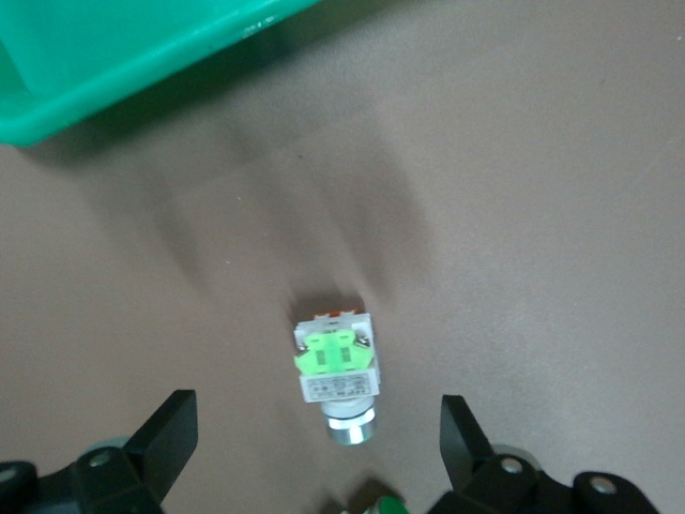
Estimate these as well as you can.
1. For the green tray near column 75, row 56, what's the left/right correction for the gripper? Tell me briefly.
Best guess: 11.8 cm left.
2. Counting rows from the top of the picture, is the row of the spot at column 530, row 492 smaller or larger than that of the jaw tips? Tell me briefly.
The row number is larger for the spot at column 530, row 492.
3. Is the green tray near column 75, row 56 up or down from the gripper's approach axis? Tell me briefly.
You'd move up.
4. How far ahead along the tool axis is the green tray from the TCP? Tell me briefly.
Roughly 4.5 cm.
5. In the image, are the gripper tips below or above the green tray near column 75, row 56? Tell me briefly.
In the image, the gripper tips are below the green tray near column 75, row 56.
